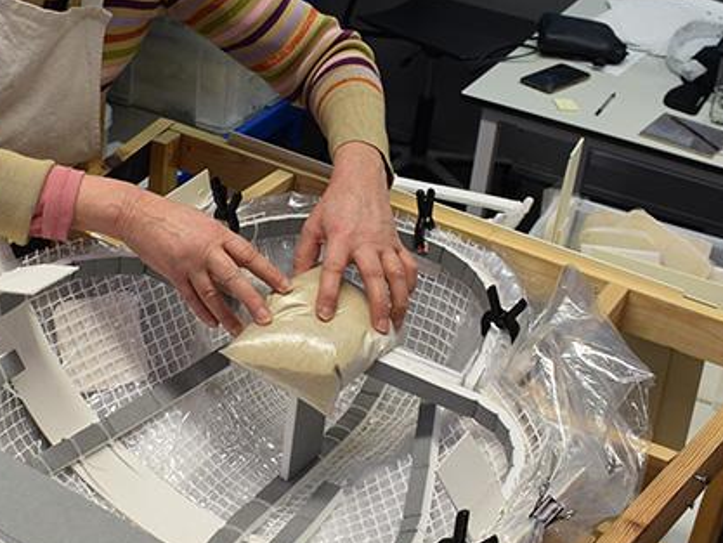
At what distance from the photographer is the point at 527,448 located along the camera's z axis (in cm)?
137

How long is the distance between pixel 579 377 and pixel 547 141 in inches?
117

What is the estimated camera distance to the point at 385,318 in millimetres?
1468

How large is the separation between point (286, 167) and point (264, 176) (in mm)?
36

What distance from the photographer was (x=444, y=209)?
1762 mm

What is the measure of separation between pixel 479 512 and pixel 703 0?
8.97 ft

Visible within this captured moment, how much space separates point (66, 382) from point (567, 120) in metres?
1.81

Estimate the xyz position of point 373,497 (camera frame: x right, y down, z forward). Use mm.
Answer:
(11, 233, 1505)

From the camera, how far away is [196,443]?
154 centimetres

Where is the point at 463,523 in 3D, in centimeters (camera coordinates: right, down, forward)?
(8, 21, 120)

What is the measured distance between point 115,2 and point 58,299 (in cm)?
38

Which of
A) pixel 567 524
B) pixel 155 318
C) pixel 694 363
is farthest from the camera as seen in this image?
pixel 694 363

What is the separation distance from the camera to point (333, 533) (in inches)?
58.0

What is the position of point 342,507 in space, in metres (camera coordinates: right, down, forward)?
(-0.02, 0.24, 1.50)

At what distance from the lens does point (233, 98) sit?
11.7ft

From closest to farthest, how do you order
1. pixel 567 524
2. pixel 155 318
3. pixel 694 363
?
pixel 567 524 → pixel 155 318 → pixel 694 363

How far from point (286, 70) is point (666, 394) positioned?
66 centimetres

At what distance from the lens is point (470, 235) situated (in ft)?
5.66

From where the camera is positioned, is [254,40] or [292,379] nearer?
[292,379]

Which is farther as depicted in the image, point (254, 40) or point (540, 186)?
point (540, 186)

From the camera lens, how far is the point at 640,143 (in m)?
2.99

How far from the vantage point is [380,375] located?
1477 millimetres
